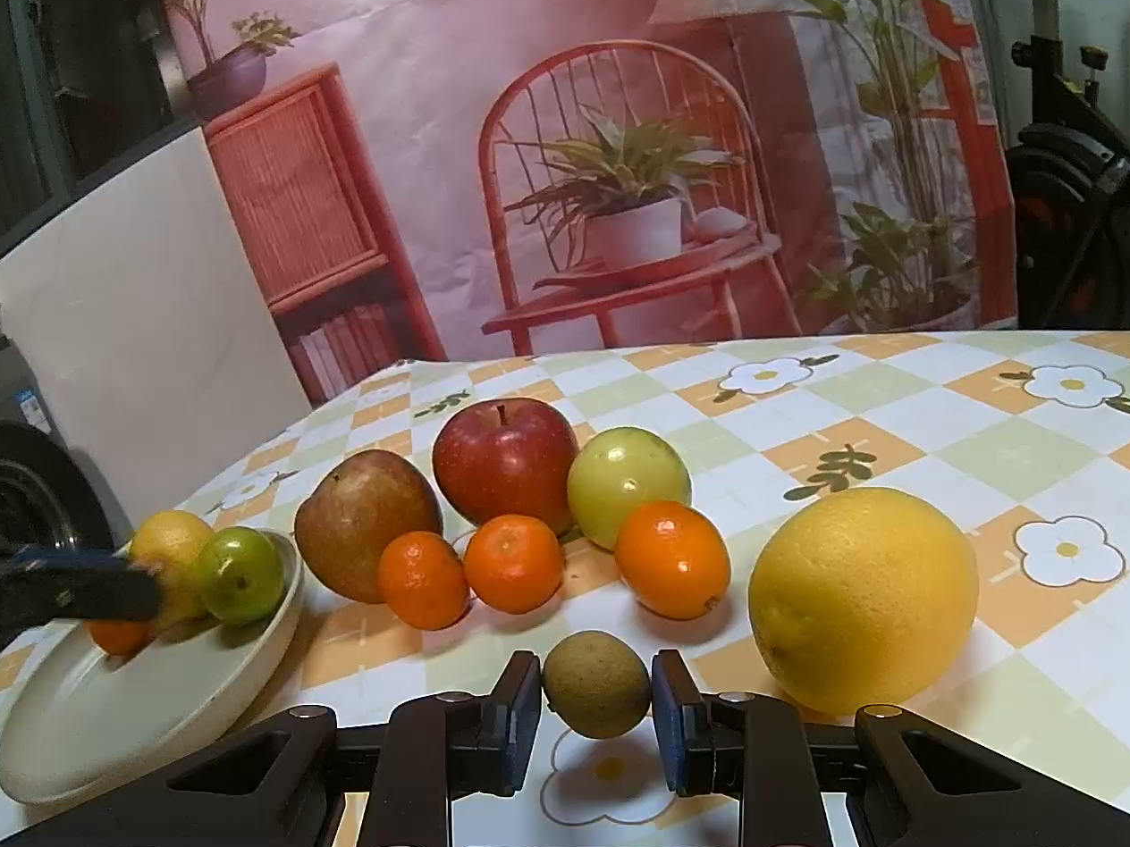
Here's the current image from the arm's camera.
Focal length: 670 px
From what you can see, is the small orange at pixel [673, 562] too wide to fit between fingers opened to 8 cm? no
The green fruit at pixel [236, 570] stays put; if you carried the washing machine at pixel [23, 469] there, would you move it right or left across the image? right
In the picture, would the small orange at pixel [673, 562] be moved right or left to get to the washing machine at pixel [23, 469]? left
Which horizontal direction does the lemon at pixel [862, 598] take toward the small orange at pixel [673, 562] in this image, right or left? left
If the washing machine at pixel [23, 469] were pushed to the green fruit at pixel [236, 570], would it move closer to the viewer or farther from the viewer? closer
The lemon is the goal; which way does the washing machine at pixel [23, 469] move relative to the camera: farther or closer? closer
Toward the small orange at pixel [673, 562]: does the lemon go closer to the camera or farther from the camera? farther
